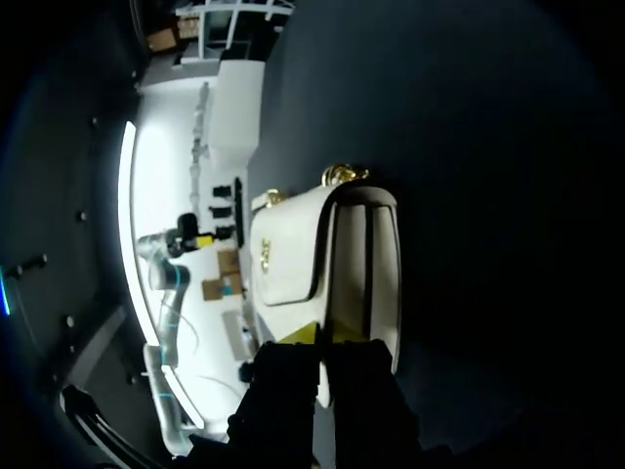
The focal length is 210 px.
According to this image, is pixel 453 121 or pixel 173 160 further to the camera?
pixel 173 160

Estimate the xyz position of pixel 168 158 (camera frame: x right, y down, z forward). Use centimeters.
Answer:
(-219.4, -120.4, 216.7)

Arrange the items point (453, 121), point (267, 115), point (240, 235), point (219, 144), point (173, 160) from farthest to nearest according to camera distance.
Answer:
point (173, 160)
point (240, 235)
point (219, 144)
point (267, 115)
point (453, 121)

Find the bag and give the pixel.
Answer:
(294, 258)

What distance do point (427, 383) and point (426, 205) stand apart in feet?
0.348

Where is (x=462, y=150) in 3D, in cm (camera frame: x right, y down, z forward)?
(6.3, -4.2, 7.2)

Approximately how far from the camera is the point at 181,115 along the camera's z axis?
2.114m

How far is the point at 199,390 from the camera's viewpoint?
8.249ft

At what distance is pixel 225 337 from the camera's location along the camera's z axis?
9.438 ft

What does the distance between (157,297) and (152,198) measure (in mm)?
1439

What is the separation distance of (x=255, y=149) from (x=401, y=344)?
0.612 metres

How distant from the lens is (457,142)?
0.240 feet

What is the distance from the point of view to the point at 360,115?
0.132m

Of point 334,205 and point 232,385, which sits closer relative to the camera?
point 334,205

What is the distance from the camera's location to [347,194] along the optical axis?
0.112m

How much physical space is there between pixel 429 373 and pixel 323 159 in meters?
0.195

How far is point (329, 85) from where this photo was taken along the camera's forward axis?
0.536 feet

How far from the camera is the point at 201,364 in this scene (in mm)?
2655
